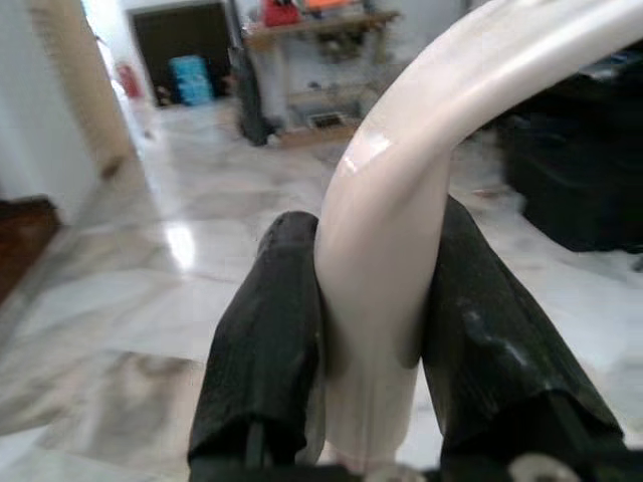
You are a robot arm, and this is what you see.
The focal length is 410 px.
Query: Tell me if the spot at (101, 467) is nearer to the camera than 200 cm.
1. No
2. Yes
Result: 2
